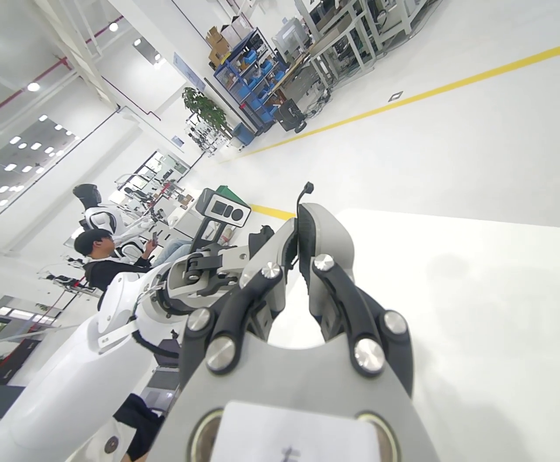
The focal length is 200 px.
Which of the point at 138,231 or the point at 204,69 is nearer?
the point at 138,231

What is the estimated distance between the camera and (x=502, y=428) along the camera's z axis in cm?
20.4

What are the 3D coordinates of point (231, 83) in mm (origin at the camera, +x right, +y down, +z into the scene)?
(-1460, -2962, 4356)

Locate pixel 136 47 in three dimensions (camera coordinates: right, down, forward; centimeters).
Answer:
(-411.3, -431.8, 500.5)

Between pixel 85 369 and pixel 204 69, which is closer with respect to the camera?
pixel 85 369

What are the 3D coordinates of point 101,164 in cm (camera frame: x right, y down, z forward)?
(-506.4, -132.9, 505.5)

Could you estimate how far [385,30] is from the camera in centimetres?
295.9

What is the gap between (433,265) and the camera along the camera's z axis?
340 mm

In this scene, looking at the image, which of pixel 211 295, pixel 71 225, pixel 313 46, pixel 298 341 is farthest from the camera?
pixel 71 225

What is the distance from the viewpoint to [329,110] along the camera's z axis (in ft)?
10.369

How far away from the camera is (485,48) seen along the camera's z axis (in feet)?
5.495

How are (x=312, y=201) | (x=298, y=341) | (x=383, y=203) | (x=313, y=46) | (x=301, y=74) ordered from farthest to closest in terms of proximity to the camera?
1. (x=301, y=74)
2. (x=313, y=46)
3. (x=312, y=201)
4. (x=383, y=203)
5. (x=298, y=341)

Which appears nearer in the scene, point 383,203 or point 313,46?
point 383,203

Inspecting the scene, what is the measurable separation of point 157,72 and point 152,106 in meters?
0.880

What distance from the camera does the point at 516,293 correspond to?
26.0cm

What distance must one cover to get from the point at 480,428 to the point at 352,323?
312 mm

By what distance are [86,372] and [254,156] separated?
438.1 cm

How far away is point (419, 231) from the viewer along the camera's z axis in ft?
1.285

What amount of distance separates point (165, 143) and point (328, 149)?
17.926 feet

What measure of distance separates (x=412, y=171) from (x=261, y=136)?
4316 mm

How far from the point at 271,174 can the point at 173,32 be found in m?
3.530

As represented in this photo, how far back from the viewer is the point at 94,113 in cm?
510.0

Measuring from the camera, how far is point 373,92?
2.535 meters
